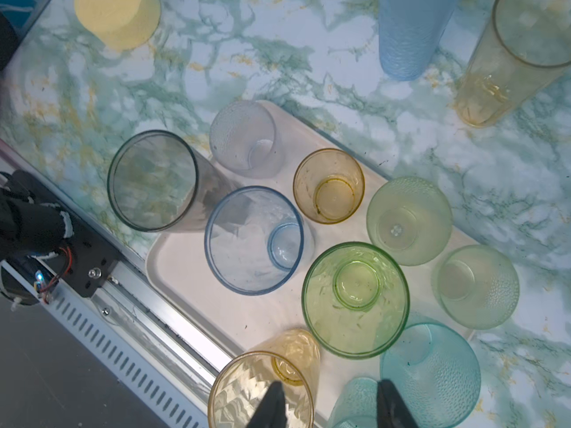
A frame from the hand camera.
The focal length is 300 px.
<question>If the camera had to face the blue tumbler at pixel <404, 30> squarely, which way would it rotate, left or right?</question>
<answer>right</answer>
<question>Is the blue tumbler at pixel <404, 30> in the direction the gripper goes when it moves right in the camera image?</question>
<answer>yes</answer>
